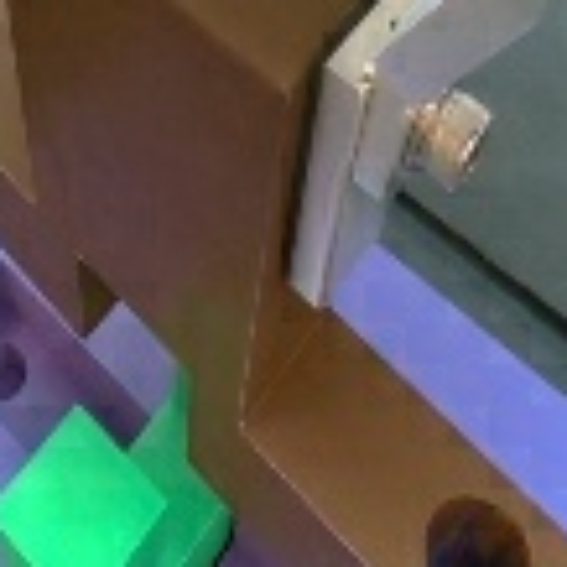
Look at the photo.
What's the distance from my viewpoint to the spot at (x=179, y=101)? 12.1 centimetres
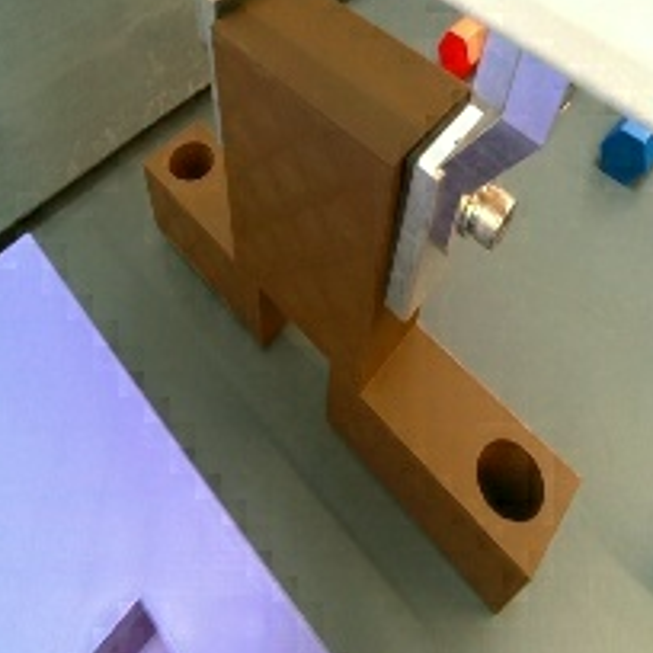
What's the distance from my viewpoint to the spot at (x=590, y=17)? 6.1 centimetres
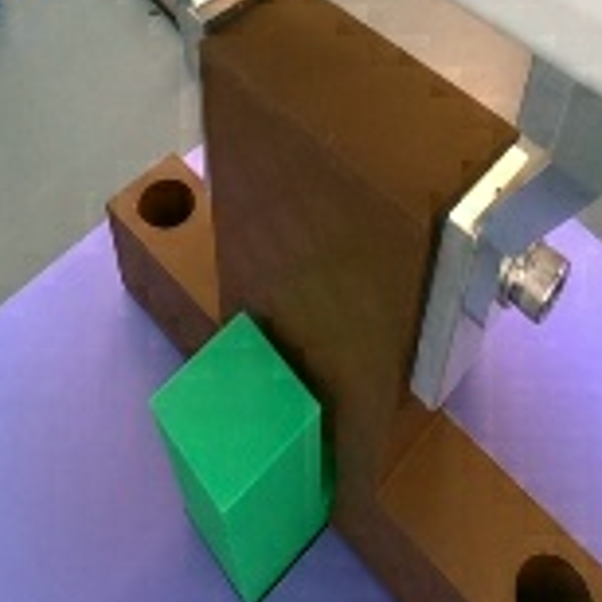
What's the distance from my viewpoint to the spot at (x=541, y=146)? 10.4 centimetres
